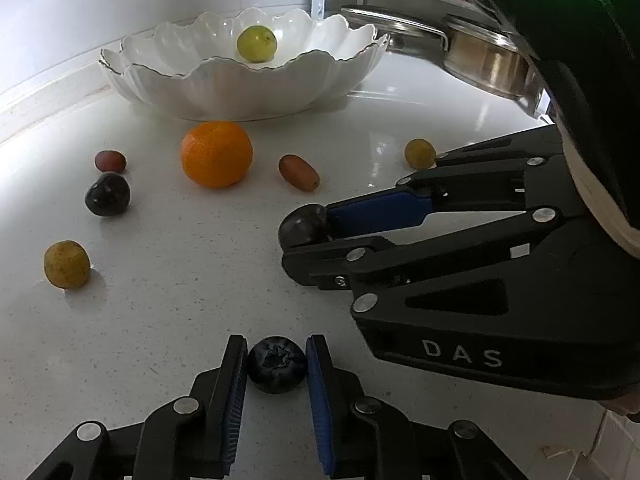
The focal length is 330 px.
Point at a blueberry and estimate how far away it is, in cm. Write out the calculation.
Location: (275, 361)
Edges: (257, 342), (295, 386)
Apparent span = √((295 − 257)² + (386 − 342)²) = 58 px
Actual span ≈ 2.1 cm
Distance = focal length × actual span / apparent span = 330 × 2.1 / 58 = 11.9 cm
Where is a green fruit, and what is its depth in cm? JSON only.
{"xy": [257, 42], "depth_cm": 31.8}
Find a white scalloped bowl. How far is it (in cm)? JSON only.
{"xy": [213, 72], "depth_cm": 17.6}
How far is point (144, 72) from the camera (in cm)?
18.0
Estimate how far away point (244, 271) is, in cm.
15.6
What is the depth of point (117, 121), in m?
0.277
